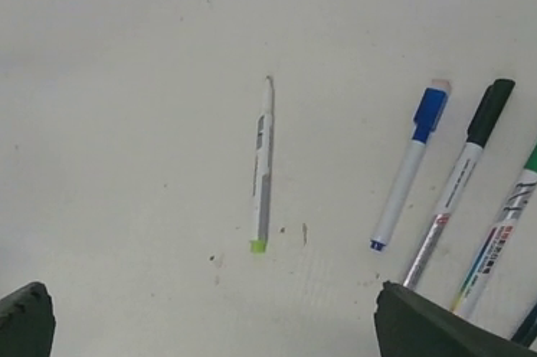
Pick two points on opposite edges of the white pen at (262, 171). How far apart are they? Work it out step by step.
Real span ≈ 13.1 cm
Opposite edges: (258, 252), (267, 77)
Span in pixels = √((267 − 258)² + (252 − 77)²) = 175 px
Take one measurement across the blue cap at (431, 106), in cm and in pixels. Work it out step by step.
Real span ≈ 4.1 cm
Opposite edges: (418, 140), (441, 81)
Span in pixels = √((441 − 418)² + (140 − 81)²) = 63 px
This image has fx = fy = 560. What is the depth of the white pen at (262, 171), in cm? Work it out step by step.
Depth = focal length × real span / span in pixels = 560 × 13.1 / 175 = 41.9 cm
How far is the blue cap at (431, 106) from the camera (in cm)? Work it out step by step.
Depth = focal length × real span / span in pixels = 560 × 4.1 / 63 = 36.4 cm
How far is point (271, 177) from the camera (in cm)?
39.6
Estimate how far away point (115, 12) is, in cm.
51.6
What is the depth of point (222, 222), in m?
0.411
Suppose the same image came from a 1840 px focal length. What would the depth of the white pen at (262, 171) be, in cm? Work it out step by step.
Depth = focal length × real span / span in pixels = 1840 × 13.1 / 175 = 137.7 cm
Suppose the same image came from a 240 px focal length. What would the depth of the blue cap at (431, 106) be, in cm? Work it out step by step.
Depth = focal length × real span / span in pixels = 240 × 4.1 / 63 = 15.6 cm
